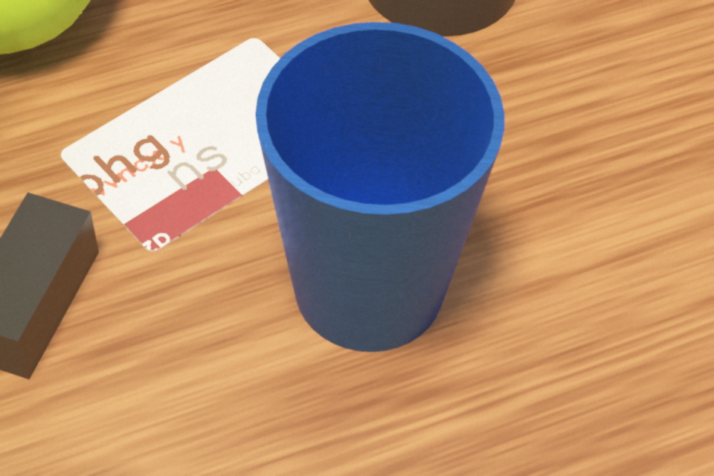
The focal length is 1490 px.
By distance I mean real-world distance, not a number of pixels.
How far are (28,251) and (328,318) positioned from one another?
0.310ft

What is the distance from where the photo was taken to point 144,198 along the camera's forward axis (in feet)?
1.63

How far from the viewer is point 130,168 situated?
19.87 inches

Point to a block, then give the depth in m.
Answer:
(40, 277), 0.452 m

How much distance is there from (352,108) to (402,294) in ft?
0.20

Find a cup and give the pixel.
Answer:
[376,149]

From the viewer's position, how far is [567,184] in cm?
50.7

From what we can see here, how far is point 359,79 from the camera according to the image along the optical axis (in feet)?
1.45

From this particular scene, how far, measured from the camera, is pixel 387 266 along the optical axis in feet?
1.36

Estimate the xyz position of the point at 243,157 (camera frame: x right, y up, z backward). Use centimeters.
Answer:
(-3.9, 2.8, -50.9)

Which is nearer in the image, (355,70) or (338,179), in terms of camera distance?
(355,70)

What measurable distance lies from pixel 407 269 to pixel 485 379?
0.06 meters

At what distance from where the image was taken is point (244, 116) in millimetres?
519

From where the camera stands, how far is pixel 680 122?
52.4 cm

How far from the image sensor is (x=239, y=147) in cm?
51.1

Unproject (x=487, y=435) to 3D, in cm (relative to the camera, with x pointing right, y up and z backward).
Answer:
(4.0, -6.0, -45.1)

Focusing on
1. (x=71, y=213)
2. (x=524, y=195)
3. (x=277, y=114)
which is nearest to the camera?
(x=277, y=114)

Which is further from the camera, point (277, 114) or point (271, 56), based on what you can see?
point (271, 56)

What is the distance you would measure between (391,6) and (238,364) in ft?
0.51
